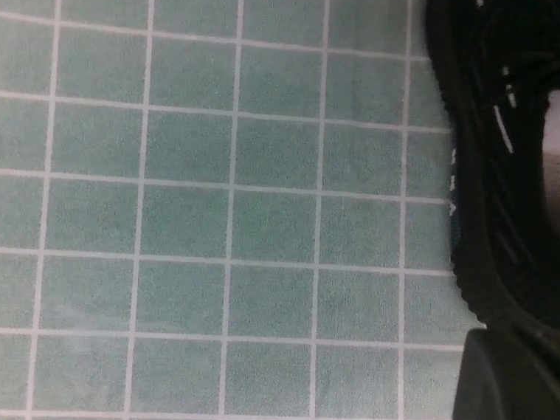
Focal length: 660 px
the camera and the spot at pixel (206,57) less than 900mm apart?
Answer: Yep
Could you check which is nearer to the camera, the spot at pixel (345,198) or the spot at pixel (558,18)?
Answer: spot at pixel (558,18)
Give the depth of the spot at pixel (225,238) relative to the camera. Measure in millimetres. Leave out the unit.
Answer: 355
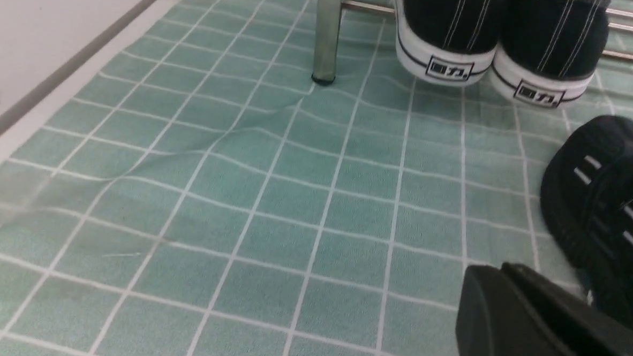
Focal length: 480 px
the camera and the spot at pixel (466,168) less than 240mm apart?
Answer: Nope
Could you check which is nearer to the camera, the spot at pixel (609,246) or the spot at pixel (350,53)?
Answer: spot at pixel (609,246)
Give the depth of the spot at pixel (123,315) relative to the camera. Measure in millimetres. Leave out the unit.
Answer: 278
